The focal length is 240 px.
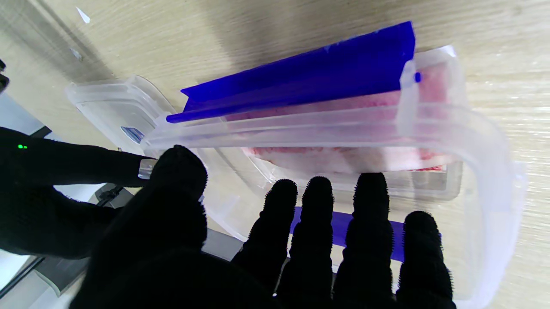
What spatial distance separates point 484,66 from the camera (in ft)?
0.322

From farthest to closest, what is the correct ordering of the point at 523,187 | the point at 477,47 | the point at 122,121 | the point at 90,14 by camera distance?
the point at 122,121, the point at 90,14, the point at 523,187, the point at 477,47

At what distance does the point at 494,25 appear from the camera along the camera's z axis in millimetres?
87

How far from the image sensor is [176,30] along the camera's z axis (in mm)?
154

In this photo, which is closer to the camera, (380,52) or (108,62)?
(380,52)

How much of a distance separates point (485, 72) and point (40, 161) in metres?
0.226

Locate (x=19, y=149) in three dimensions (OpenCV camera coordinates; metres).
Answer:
(-0.141, -0.003, 0.124)

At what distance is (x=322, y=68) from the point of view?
0.117 meters

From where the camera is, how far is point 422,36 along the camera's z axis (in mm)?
100

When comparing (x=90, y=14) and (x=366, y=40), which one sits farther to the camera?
(x=90, y=14)

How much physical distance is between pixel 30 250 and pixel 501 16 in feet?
0.850

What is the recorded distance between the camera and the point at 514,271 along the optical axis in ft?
0.602

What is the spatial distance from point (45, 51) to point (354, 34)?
1.104 feet

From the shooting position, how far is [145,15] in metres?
0.156

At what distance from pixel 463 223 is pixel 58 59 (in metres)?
0.424

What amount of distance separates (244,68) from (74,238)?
15.4 cm

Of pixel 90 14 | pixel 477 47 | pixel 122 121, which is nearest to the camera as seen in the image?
pixel 477 47

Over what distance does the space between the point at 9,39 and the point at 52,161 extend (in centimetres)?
28.7

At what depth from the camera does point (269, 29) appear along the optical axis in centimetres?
12.7

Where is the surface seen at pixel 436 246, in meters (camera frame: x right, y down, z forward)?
(0.079, 0.046, 0.118)

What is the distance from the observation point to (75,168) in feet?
0.446

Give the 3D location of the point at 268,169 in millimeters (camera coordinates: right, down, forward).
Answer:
(-12, 13, 225)

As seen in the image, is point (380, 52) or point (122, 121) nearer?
point (380, 52)
